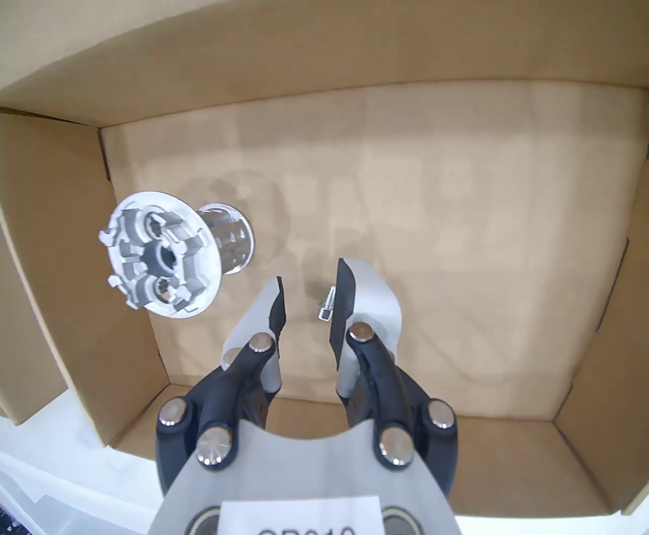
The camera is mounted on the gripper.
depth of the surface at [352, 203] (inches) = 5.6
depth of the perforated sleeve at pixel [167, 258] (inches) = 4.4
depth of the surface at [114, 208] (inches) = 6.2
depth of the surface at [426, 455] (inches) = 2.5
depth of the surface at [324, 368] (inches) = 7.2
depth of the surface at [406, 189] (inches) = 5.2
